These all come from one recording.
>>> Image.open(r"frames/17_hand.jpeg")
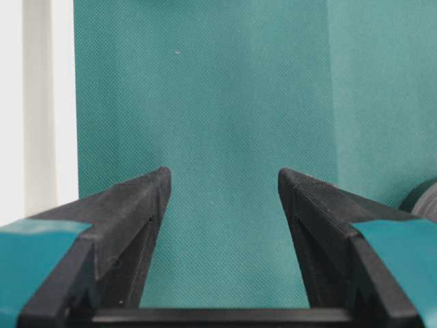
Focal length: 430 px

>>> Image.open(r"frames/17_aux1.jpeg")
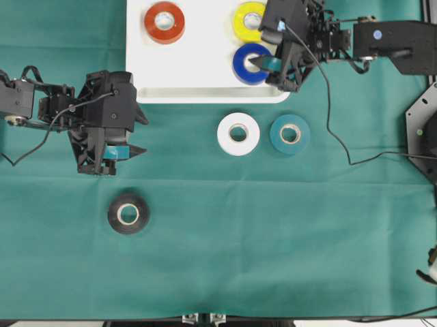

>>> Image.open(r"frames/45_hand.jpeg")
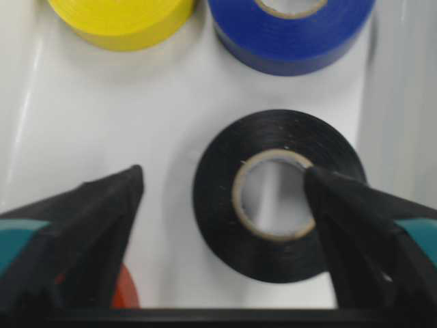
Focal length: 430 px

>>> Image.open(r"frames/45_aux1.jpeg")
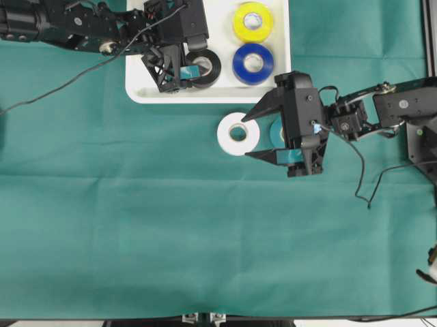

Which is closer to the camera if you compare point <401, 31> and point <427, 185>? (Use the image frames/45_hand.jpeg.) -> Point <427, 185>.
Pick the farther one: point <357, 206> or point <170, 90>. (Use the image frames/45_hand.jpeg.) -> Point <170, 90>.
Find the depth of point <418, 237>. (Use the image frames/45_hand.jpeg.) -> 9.2 cm.
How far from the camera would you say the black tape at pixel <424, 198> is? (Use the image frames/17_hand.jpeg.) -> 21.8 cm.
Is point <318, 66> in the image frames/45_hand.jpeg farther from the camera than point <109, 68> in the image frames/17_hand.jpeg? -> No.
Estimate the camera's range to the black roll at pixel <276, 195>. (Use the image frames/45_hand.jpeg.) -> 18.3 cm.
